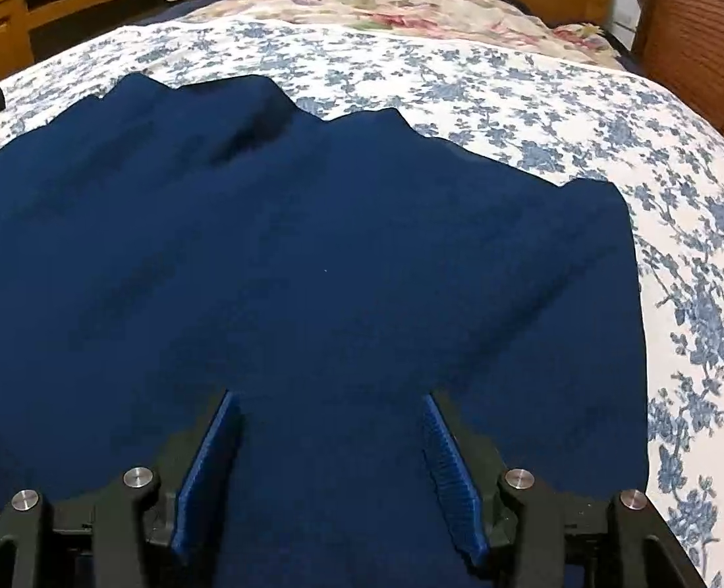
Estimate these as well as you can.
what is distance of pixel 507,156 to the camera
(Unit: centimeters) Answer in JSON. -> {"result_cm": 33.6}
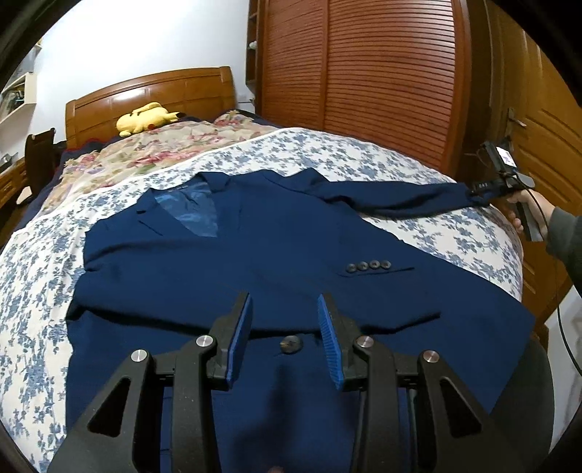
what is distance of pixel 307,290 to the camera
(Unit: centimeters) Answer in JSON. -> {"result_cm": 22.8}
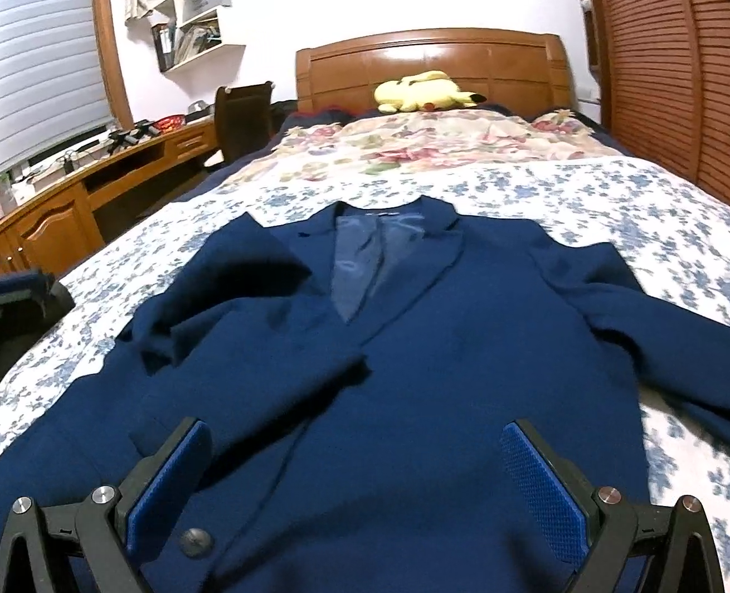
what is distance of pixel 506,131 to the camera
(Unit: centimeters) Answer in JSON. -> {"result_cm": 103.6}
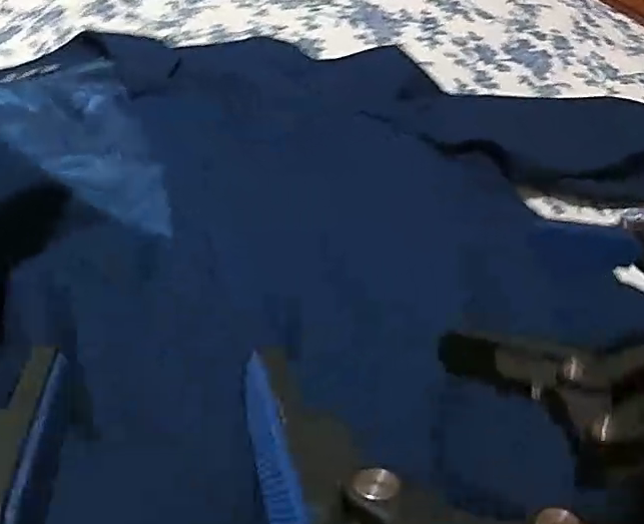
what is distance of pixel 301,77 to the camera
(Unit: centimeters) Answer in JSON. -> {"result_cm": 47.3}
